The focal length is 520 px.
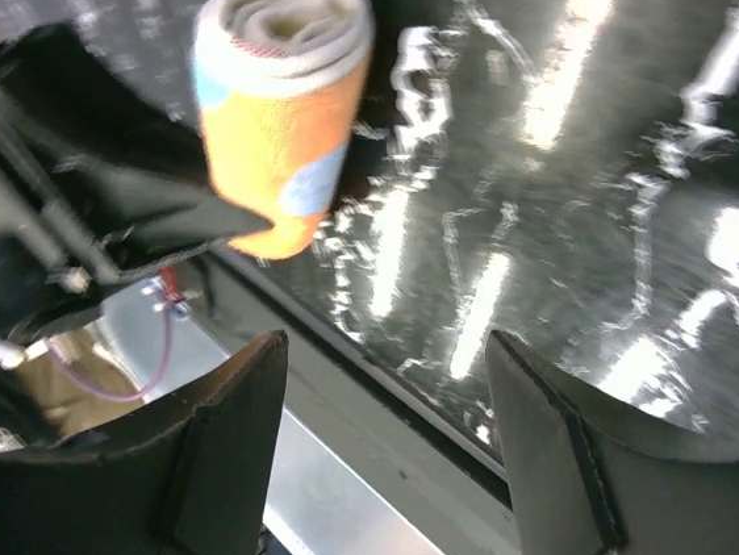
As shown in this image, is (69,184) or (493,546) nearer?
(69,184)

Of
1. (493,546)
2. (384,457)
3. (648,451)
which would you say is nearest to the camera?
(648,451)

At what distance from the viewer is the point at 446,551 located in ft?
1.302

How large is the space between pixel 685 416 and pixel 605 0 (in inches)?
6.01

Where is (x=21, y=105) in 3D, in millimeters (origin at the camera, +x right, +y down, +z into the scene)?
(-133, -65, 200)

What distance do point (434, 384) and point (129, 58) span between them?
0.988 ft

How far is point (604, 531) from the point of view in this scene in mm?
68

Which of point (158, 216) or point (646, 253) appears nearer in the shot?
point (646, 253)

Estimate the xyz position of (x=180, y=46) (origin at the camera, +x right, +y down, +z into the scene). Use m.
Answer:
(-0.112, -0.137, 0.306)

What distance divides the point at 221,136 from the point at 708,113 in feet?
0.535

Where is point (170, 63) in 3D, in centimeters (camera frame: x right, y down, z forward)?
(-12.5, -13.4, 32.5)

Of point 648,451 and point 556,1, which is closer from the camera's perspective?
point 648,451

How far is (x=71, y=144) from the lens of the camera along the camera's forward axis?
212 millimetres

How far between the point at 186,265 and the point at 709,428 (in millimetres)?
409

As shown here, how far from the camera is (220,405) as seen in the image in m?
0.093

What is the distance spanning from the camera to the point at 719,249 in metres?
0.154

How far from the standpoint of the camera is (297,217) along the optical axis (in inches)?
9.70

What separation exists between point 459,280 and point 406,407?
5.06 inches

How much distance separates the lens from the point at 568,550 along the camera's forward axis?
3.22 inches

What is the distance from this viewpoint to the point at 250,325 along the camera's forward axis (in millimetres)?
438

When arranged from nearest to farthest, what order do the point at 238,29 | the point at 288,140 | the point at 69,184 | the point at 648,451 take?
the point at 648,451, the point at 238,29, the point at 288,140, the point at 69,184

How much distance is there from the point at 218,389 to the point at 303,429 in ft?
1.315

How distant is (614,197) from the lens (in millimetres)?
170
